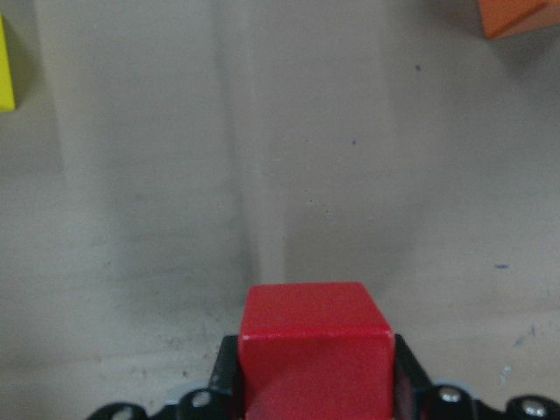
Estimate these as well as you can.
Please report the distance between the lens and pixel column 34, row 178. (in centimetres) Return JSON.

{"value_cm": 21.2}

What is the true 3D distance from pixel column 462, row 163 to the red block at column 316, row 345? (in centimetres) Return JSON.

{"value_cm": 13.4}

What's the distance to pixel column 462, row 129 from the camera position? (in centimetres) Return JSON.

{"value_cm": 20.7}

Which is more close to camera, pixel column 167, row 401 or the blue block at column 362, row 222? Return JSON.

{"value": null}

